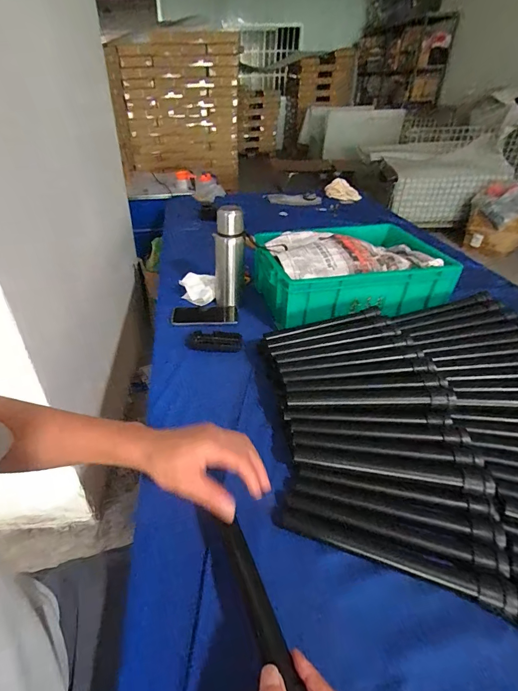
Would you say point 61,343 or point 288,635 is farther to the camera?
point 61,343

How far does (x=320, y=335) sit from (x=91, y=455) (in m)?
0.467

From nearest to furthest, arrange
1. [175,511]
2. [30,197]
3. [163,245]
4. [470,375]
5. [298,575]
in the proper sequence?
[298,575] → [175,511] → [30,197] → [470,375] → [163,245]

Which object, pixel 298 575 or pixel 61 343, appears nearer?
pixel 298 575

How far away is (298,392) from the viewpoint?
0.596 meters

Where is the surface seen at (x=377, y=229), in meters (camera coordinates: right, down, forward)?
(0.313, -0.318, 1.027)

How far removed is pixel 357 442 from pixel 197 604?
29.7 centimetres

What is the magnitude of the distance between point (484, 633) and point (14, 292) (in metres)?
0.890

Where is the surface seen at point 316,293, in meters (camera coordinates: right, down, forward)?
(0.115, -0.110, 0.771)

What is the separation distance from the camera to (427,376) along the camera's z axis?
61.1 centimetres

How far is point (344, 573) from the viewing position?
0.437 m

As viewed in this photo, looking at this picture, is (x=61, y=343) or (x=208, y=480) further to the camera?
(x=61, y=343)

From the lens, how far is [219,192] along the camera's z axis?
68.58 inches

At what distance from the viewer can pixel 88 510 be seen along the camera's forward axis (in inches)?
42.09

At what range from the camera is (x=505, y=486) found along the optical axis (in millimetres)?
508

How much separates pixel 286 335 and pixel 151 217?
1.358 m

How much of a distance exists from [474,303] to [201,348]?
1.899ft

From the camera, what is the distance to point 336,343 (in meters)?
0.697

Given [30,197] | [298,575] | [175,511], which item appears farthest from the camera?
[30,197]

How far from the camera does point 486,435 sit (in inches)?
22.54

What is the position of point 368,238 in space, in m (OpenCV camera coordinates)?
(0.293, -0.296, 1.039)

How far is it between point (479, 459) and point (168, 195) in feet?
5.623

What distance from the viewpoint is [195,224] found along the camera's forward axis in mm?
1434
